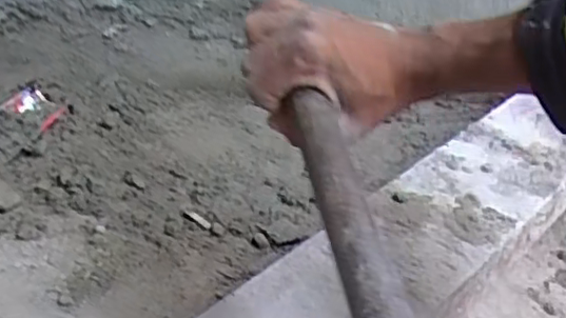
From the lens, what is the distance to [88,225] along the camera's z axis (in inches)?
27.94

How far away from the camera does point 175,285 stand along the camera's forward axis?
2.113 feet

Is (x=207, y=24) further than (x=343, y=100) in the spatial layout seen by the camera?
Yes

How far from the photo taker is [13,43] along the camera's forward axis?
3.040 feet

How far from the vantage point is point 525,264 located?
2.309 ft

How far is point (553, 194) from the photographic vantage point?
25.62 inches

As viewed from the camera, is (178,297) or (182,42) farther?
(182,42)

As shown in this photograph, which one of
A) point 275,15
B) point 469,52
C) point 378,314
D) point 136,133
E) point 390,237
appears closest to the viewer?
point 378,314

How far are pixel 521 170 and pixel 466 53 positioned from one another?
0.301 m

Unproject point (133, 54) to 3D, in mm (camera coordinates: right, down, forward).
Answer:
(-210, -147, 947)

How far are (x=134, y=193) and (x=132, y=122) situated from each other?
0.482 ft

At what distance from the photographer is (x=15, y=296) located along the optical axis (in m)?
0.627

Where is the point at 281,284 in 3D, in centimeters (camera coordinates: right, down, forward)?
(-0.1, 9.7, 52.2)

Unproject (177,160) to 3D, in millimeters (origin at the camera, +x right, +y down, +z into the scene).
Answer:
(-127, 2, 816)

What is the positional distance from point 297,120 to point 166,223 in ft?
1.077

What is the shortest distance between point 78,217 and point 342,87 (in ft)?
1.302

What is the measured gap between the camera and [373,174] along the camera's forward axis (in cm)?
82.2

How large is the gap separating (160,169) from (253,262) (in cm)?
19.1

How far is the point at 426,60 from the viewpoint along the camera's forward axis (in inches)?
16.66

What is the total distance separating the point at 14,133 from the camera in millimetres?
807

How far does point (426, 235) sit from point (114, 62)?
0.555 m

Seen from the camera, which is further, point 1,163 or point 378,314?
point 1,163

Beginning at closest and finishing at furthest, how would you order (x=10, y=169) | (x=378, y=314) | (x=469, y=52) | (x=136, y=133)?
(x=378, y=314), (x=469, y=52), (x=10, y=169), (x=136, y=133)
